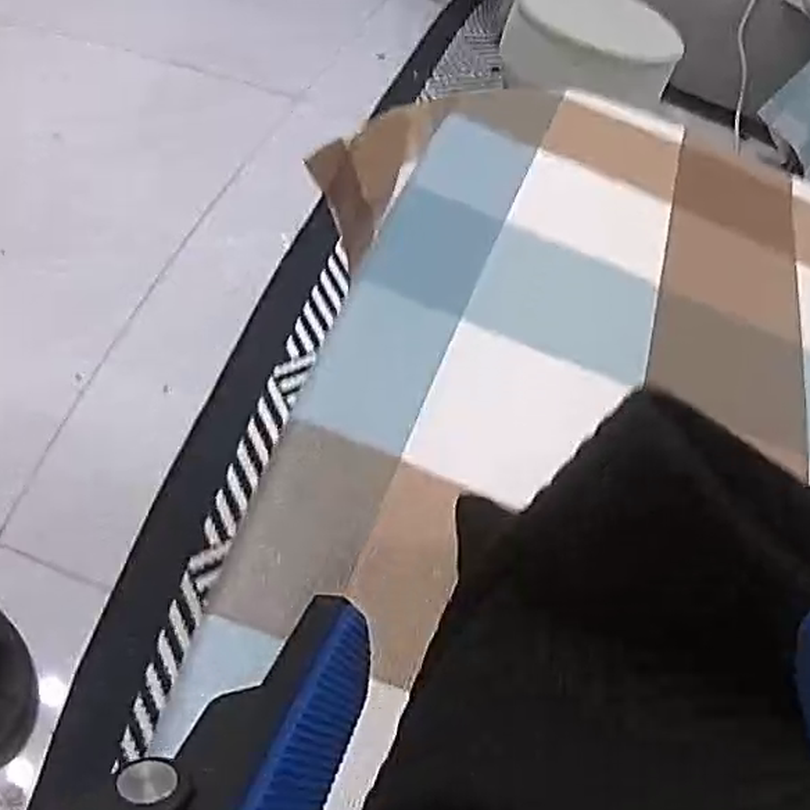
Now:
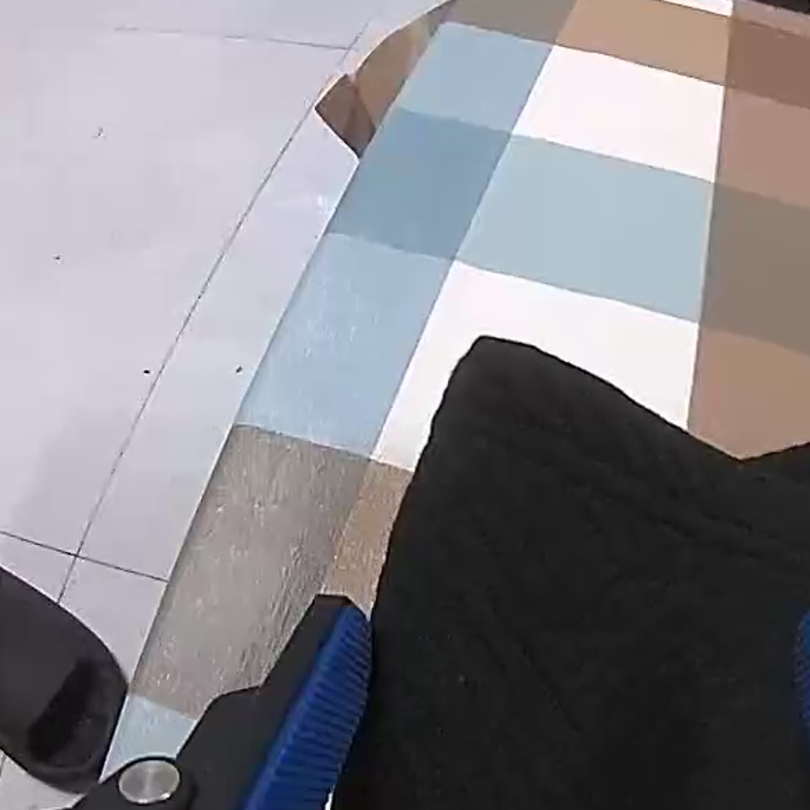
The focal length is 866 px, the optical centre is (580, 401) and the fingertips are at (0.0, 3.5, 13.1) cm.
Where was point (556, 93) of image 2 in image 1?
[539, 192]
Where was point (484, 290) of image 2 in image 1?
[482, 345]
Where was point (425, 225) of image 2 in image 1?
[437, 287]
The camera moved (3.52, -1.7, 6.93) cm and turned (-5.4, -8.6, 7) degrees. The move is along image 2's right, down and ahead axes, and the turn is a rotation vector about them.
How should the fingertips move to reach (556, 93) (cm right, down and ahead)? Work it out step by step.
Match in image 1: (539, 192)
Lens distortion: small
With the camera's turn undone = (539, 192) rotated by (5.4, 8.6, -7) degrees = (639, 102)
Shift in x = 639 − 556 = 83 px
Pixels from centre = 639 − 580 = 59 px
Depth = (focal length × move right − pixels from centre × move ahead) / shift = (866 × 3.52 − 59 × 6.93) / 83 = (3048.32 − 408.87) / 83 = 2639.45 / 83 = 31.8 cm
Right of the camera ≈ -0.9 cm
Down from the camera ≈ -11.8 cm
Offset = (right, down, depth) − fingertips = (-0.9, -11.8, 31.8) − (0.0, 3.5, 13.1) = (-0.9, -15.3, 18.7) cm
Is that point where the fingertips would close? no
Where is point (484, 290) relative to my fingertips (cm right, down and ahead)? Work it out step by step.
Match in image 1: (482, 345)
Lens distortion: small
With the camera's turn undone = (482, 345) rotated by (5.4, 8.6, -7) degrees = (601, 267)
Shift in x = 601 − 484 = 117 px
Pixels from centre = 601 − 580 = 21 px
Depth = (focal length × move right − pixels from centre × move ahead) / shift = (866 × 3.52 − 21 × 6.93) / 117 = (3048.32 − 145.53) / 117 = 2902.79 / 117 = 24.8 cm
Right of the camera = (x − centre x) × depth / focal length = (484 − 580) × 24.8 / 866 = -2.7 cm
Down from the camera = (y − centre y) × depth / focal length = (290 − 401) × 24.8 / 866 = -3.2 cm
Offset = (right, down, depth) − fingertips = (-2.7, -3.2, 24.8) − (0.0, 3.5, 13.1) = (-2.7, -6.7, 11.7) cm
Is that point where the fingertips would close? no
